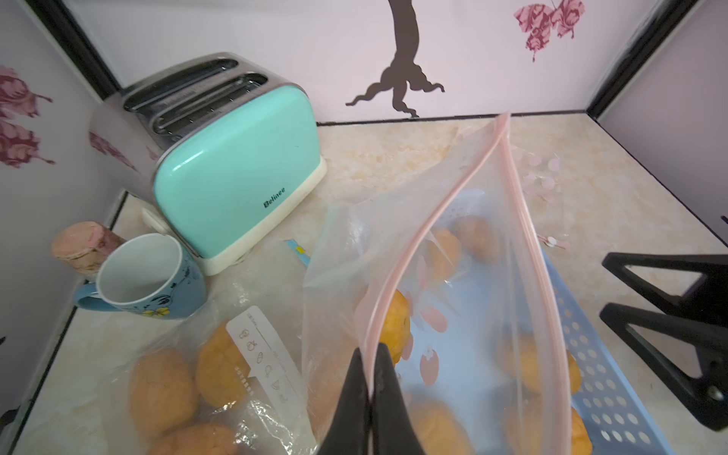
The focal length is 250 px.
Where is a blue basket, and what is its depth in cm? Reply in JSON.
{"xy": [623, 430], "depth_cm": 27.4}
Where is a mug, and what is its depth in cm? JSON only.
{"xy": [155, 259], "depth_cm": 30.7}
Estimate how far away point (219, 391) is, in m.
0.265
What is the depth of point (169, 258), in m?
0.312
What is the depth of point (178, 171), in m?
0.265
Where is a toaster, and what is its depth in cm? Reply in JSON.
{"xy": [206, 136], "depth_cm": 27.7}
